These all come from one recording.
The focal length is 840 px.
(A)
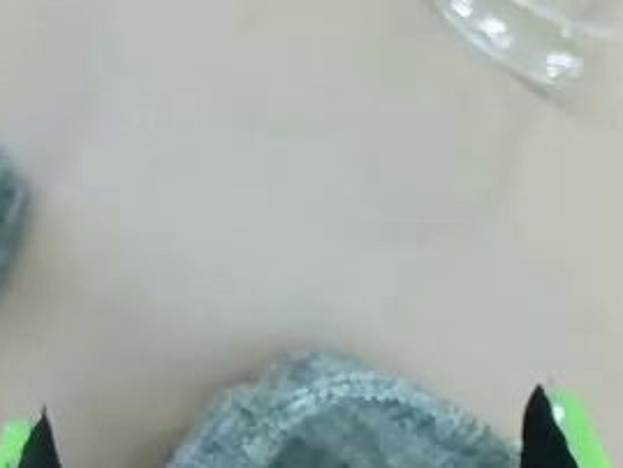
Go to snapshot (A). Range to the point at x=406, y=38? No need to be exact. Around 270 millimetres.
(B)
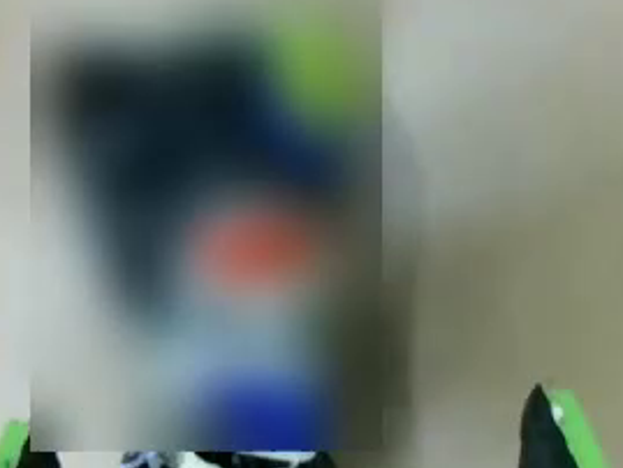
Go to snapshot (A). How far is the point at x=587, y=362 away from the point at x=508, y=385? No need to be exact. Just about 30 millimetres.
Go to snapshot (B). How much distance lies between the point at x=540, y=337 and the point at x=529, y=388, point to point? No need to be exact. About 12 millimetres, straight-line.
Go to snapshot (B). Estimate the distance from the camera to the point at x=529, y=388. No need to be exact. 174 millimetres or so.
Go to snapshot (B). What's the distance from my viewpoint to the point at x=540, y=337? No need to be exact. It's roughly 172 millimetres from the lens.
